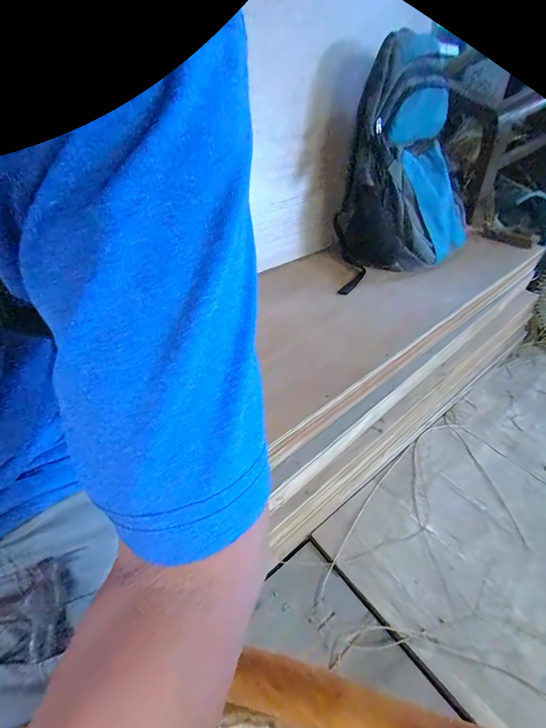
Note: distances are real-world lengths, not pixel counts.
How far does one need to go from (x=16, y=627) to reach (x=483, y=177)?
5.341ft

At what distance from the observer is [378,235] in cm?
84.6

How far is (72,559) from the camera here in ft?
0.815

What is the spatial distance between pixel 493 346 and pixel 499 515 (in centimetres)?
46.6

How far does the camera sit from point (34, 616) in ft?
0.730

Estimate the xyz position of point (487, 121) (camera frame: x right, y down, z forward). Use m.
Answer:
(0.810, -0.916, 1.345)

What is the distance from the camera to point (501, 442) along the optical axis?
0.862 m

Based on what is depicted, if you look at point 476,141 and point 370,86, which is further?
point 476,141

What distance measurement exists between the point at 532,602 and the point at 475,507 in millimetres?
178

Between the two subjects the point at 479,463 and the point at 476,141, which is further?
the point at 476,141

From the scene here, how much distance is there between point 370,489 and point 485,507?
0.775 feet

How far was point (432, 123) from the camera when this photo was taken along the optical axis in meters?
0.894

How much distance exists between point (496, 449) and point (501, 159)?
94.3 centimetres

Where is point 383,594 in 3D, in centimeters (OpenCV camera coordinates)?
(18.5, 38.7, 59.7)

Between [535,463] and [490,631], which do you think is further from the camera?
[535,463]

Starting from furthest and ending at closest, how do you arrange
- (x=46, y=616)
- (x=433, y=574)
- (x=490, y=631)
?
(x=433, y=574)
(x=490, y=631)
(x=46, y=616)

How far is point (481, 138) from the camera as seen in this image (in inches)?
52.67

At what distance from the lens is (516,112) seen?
1.468 metres

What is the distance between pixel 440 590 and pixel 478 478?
0.278 m

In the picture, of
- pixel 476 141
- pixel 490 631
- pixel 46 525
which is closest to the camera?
pixel 46 525

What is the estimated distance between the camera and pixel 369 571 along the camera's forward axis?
61.7cm

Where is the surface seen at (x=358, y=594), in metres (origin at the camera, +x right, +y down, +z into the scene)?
(0.143, 0.385, 0.593)

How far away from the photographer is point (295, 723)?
0.603 feet
